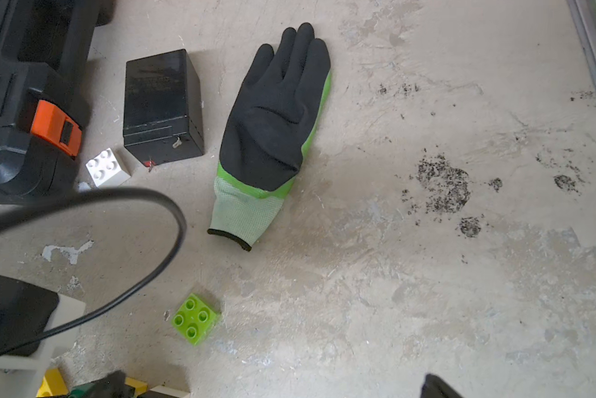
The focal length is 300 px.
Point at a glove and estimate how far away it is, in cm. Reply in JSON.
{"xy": [288, 79], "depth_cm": 33.0}
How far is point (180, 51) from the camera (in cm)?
32.7
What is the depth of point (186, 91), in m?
0.311
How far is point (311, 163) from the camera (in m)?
0.323
